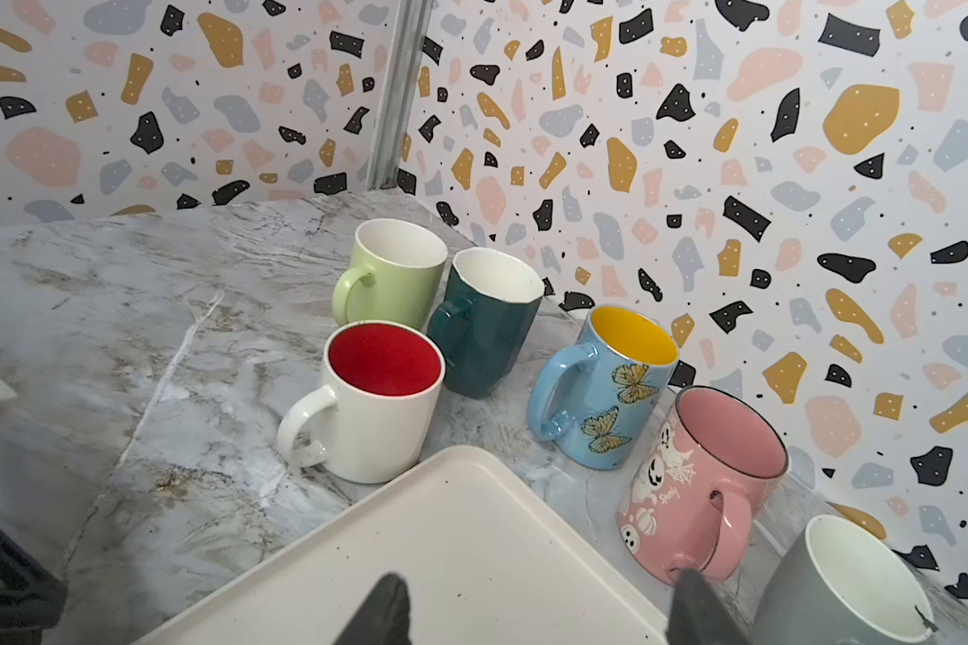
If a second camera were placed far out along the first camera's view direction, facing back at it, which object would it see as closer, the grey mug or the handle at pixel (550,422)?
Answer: the handle
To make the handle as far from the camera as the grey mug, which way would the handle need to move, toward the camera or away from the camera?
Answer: toward the camera
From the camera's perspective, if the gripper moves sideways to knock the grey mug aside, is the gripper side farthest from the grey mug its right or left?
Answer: left
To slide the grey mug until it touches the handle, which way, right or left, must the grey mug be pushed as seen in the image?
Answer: left
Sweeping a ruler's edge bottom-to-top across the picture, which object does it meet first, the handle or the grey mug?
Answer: the grey mug
